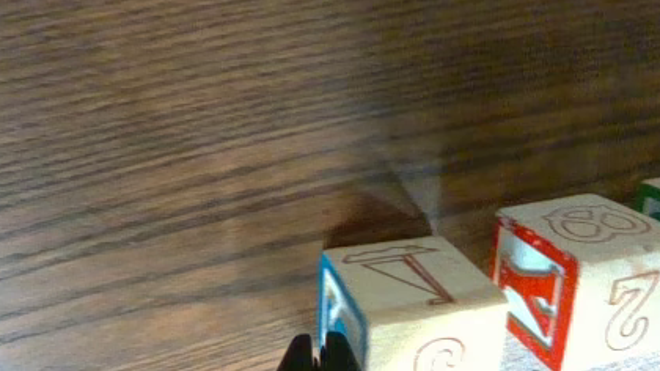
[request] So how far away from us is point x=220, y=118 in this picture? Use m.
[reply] Approximately 0.104 meters
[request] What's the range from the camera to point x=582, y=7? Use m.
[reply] Approximately 0.120 meters
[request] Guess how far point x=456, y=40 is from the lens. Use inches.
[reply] Approximately 4.5 inches
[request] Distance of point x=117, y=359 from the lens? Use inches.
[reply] Approximately 4.6 inches
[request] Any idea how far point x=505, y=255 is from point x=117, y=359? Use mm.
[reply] Approximately 96 millimeters
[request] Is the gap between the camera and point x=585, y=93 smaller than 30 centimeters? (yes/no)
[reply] Yes
